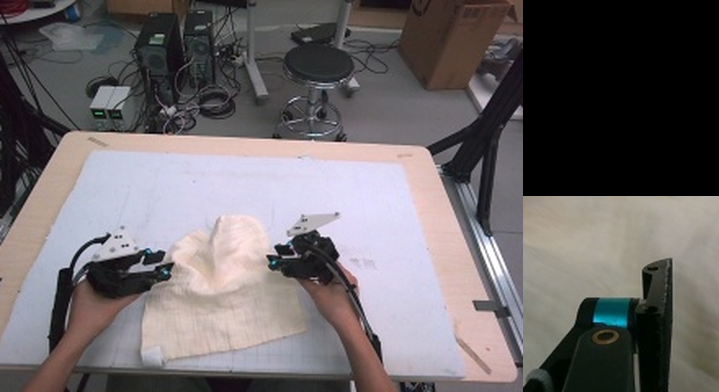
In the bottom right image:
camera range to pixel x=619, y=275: 15.4cm
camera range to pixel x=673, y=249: 15.3cm
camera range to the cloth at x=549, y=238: 17.5cm
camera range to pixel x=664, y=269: 9.5cm
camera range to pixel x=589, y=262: 16.2cm
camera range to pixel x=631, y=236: 16.3cm
